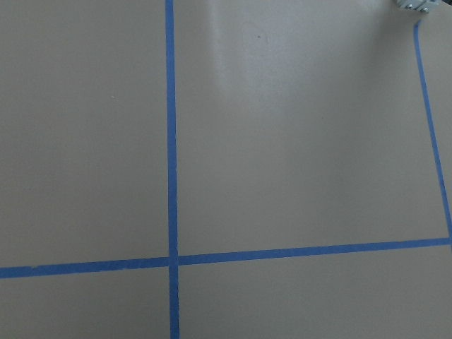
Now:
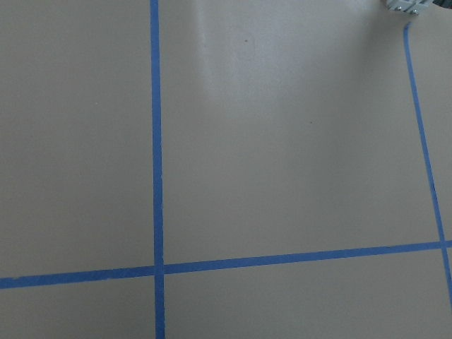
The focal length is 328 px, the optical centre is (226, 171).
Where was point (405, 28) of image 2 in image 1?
[416, 26]
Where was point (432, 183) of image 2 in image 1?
[442, 180]
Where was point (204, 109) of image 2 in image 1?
[217, 104]
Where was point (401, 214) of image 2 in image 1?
[411, 210]
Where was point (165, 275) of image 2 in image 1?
[179, 266]
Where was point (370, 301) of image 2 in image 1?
[380, 296]
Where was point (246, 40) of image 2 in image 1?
[258, 36]
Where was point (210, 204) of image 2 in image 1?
[224, 197]
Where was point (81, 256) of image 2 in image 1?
[98, 246]
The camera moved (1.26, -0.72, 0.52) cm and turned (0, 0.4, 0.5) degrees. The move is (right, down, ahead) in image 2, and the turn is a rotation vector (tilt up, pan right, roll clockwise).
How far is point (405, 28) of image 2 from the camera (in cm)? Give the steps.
Same point in image 1: (416, 26)
Lens distortion: small
Without the rotation = (416, 26) rotated by (0, -0.4, -0.5) degrees = (412, 25)
Disparity in x = 412 - 405 = 7 px, too small to triangulate
Depth by eye ≈ 53.4 cm
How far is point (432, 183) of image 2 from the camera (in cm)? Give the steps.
Same point in image 1: (442, 180)
Lens distortion: small
Without the rotation = (442, 180) rotated by (0, -0.4, -0.5) degrees = (439, 178)
Disparity in x = 439 - 432 = 7 px, too small to triangulate
Depth by eye ≈ 48.6 cm
